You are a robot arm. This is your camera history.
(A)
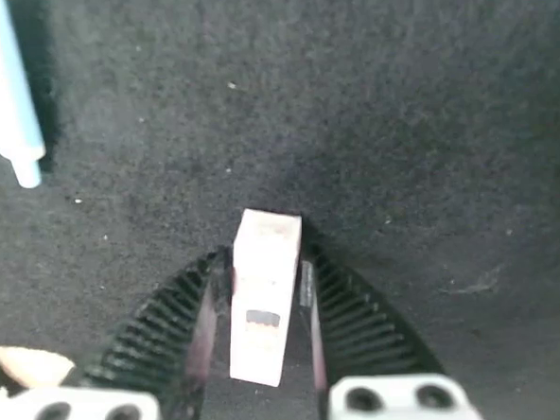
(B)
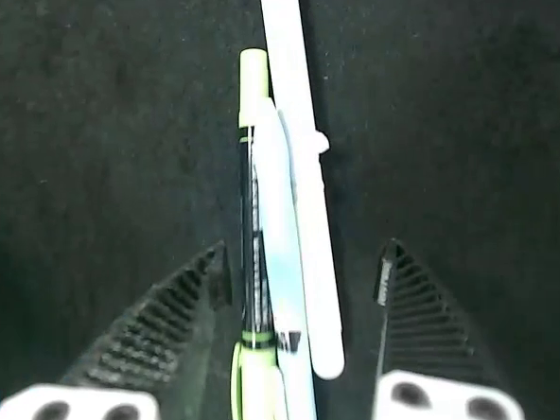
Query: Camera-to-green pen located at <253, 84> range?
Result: It's roughly 14.4 cm from the lens.
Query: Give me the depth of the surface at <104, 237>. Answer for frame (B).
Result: 15.6 cm, roughly.
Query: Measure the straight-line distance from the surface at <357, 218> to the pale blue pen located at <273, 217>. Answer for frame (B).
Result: About 3.3 cm, straight-line.
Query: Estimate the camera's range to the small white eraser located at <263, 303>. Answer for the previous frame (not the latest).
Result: Somewhere near 12.0 cm.
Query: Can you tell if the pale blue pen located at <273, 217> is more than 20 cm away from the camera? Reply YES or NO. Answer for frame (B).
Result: NO
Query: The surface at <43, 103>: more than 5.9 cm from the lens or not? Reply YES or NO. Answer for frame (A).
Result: YES
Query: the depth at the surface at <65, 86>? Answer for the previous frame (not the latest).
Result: I'd say 10.4 cm.
